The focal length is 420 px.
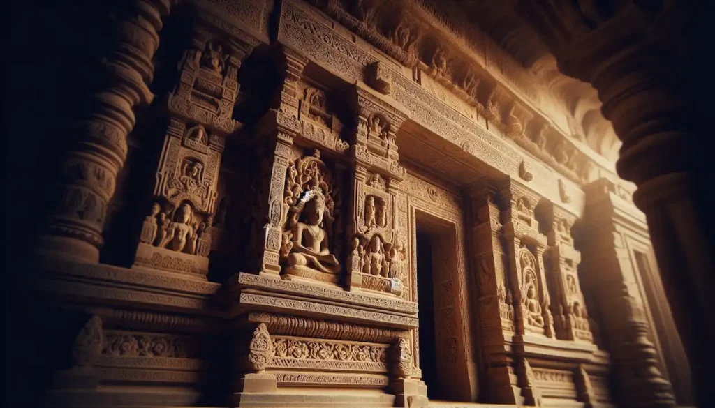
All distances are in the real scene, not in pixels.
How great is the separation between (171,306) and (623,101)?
9.31ft

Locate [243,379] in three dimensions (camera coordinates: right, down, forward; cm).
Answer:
(-69, 106, 254)

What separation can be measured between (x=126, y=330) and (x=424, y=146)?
11.6ft

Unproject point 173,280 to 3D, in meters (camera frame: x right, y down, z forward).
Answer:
(-1.13, 0.47, 2.59)

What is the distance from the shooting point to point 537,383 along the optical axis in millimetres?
4930

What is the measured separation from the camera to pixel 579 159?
23.3ft

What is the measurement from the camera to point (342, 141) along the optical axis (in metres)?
3.88

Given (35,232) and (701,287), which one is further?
(35,232)

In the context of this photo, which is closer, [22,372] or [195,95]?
[22,372]

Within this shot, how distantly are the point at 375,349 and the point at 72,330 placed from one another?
202cm

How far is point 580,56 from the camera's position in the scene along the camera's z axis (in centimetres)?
248

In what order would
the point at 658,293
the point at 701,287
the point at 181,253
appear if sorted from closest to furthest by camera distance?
the point at 701,287 → the point at 181,253 → the point at 658,293

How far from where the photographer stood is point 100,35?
2.71 metres

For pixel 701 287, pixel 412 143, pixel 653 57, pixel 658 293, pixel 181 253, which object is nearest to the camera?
pixel 701 287

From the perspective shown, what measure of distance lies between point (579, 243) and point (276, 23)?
607 centimetres

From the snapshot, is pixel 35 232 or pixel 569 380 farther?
pixel 569 380

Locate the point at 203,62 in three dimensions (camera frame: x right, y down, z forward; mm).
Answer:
(-1198, -1103, 3287)

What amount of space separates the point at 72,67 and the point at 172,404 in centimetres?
218

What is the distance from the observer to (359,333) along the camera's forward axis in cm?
318

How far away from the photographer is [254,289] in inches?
106

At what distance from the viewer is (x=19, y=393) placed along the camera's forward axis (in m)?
2.07

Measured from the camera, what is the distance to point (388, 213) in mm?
3885

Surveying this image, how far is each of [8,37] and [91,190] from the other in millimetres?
1001
